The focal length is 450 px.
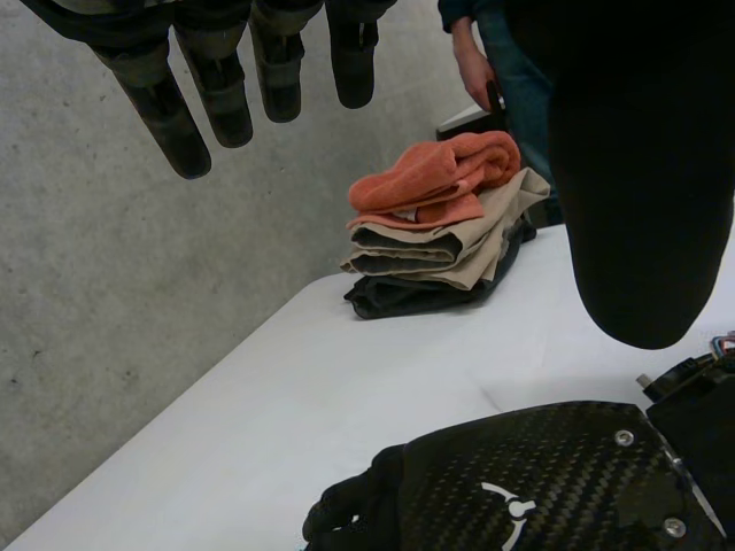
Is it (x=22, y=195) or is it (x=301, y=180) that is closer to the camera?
(x=22, y=195)

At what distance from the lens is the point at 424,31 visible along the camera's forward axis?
69.87 inches

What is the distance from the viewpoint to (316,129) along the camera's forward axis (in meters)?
1.095

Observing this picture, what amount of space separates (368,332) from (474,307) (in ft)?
0.500

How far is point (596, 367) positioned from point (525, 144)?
2.850 feet

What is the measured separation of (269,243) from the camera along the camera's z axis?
2.987ft

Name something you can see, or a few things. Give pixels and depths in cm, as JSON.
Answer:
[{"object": "person", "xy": [505, 80], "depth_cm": 105.5}]

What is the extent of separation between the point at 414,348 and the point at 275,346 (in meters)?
0.280

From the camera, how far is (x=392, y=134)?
4.624 ft

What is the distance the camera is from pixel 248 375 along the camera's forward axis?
0.663 meters

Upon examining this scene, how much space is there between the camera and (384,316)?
0.644m

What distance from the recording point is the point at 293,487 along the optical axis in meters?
0.399

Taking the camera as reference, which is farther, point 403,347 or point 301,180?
point 301,180

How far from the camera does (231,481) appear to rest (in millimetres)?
443

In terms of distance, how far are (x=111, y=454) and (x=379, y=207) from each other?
0.495 metres

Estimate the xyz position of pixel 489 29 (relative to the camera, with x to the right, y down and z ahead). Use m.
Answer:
(0.274, -0.568, 1.014)

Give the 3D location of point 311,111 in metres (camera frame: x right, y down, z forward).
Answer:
(-0.138, -0.407, 1.092)

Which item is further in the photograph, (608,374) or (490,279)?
(490,279)
